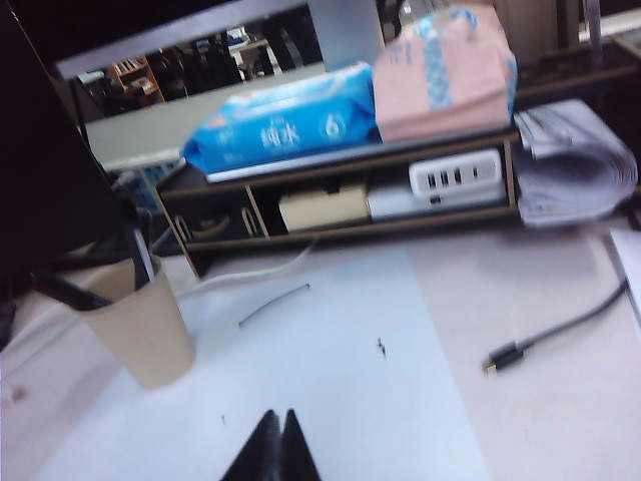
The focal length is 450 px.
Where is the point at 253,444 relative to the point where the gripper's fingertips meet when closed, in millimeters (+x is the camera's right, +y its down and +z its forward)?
(-4, 0, -12)

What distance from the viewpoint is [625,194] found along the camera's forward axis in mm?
341

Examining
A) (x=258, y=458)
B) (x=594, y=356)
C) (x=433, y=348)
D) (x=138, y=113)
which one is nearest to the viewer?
(x=258, y=458)

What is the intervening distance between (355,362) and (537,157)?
227 millimetres

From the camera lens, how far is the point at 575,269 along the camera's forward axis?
0.38 meters

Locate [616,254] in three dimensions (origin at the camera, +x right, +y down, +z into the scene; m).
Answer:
(0.240, 0.012, 0.379)

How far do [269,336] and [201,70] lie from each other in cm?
360.1

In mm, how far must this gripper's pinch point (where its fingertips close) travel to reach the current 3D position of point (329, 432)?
228

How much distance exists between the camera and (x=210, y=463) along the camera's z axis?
1.014 feet

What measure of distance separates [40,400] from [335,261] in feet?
1.01

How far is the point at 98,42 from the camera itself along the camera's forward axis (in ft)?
1.59

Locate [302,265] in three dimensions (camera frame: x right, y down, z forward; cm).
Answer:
(-2.6, 2.9, 50.2)

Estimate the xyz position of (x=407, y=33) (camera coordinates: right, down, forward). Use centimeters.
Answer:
(7.7, -19.5, 43.5)

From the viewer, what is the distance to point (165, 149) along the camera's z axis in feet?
2.41

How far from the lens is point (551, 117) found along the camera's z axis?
378mm

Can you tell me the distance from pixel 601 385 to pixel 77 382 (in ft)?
1.42

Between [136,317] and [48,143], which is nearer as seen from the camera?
[136,317]

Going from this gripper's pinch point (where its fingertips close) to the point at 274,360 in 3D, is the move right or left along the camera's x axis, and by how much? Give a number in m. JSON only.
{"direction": "left", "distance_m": 0.034}

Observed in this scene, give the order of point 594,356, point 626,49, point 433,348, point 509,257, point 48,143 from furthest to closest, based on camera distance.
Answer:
1. point 48,143
2. point 626,49
3. point 509,257
4. point 433,348
5. point 594,356

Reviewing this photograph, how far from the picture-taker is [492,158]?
38.9cm

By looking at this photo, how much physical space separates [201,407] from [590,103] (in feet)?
1.45

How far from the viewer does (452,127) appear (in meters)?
0.38

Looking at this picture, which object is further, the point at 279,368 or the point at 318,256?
the point at 318,256

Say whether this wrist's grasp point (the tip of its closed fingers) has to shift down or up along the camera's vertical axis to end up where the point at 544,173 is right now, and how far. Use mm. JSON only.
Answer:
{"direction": "up", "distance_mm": 91}

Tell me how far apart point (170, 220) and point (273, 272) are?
0.13m

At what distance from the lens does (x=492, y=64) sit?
0.35 metres
